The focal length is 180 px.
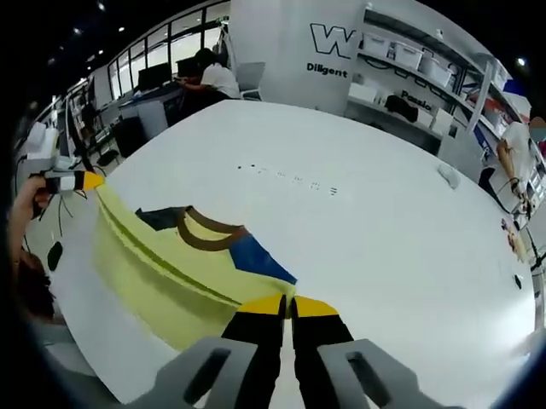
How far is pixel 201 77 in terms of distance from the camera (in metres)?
1.39

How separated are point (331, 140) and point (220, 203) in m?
0.43

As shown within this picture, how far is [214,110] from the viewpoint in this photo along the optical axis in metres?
0.73

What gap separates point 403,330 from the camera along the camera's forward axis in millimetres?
195

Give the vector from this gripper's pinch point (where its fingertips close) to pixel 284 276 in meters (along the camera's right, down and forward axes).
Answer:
(-0.010, 0.037, 0.125)

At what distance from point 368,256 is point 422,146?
2642 millimetres

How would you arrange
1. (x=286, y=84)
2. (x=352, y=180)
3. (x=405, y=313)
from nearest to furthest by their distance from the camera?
1. (x=405, y=313)
2. (x=352, y=180)
3. (x=286, y=84)

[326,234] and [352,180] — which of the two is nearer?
[326,234]

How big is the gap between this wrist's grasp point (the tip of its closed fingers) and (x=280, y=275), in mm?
131

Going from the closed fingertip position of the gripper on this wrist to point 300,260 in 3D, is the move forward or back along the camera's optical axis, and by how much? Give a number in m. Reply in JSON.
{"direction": "forward", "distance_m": 0.148}

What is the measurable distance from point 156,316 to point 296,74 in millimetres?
2652

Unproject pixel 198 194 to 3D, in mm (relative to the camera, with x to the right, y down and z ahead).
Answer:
(-182, -41, 353)

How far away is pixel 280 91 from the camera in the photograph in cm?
210.2

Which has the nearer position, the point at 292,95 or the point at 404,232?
the point at 404,232

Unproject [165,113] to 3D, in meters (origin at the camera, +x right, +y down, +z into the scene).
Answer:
(-1.318, -1.114, 1.447)

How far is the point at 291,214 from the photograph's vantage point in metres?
0.34

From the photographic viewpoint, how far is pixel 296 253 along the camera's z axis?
0.28m

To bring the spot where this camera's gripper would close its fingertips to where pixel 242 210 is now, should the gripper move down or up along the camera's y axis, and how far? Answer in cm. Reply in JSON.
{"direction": "up", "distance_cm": 6.0}

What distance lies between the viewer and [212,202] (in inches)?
13.41

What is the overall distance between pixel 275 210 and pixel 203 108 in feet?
6.46

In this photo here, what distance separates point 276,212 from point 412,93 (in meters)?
2.60

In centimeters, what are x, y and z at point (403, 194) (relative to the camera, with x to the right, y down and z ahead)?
(32.5, -5.2, 41.0)

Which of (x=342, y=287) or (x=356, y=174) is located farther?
(x=356, y=174)

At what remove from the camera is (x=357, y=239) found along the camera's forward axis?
0.31 metres

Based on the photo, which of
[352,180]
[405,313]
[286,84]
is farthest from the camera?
[286,84]

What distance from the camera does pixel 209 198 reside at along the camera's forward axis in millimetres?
346

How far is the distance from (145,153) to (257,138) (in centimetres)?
40.6
